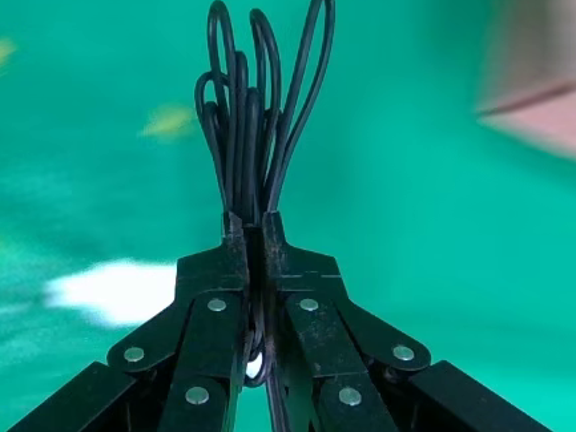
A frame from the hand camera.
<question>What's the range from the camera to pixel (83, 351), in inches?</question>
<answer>8.3</answer>
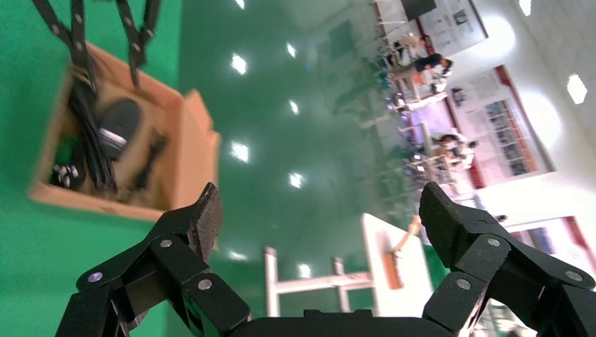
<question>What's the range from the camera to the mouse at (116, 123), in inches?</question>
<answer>18.5</answer>
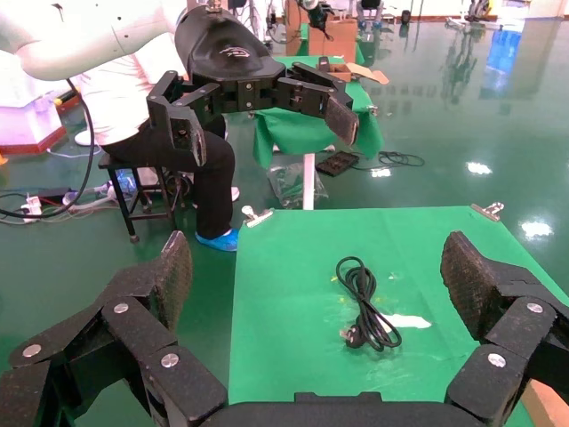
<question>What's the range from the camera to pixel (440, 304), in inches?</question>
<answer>24.7</answer>
